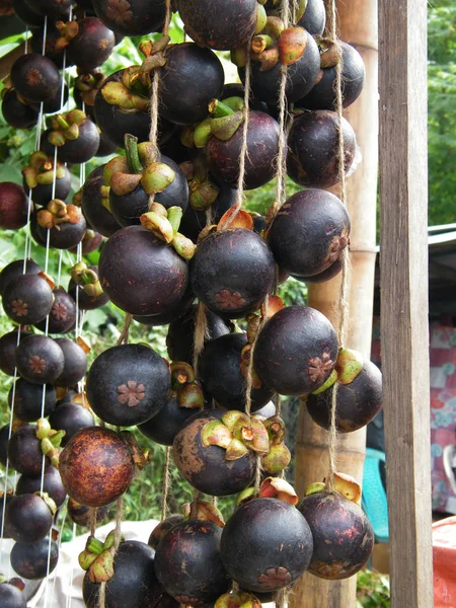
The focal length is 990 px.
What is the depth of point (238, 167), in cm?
71.4
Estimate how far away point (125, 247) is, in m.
0.66
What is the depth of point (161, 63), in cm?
70.9
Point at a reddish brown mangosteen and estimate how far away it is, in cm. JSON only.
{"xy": [336, 532], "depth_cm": 65.7}
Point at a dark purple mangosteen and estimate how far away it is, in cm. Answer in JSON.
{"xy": [266, 545], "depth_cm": 61.8}
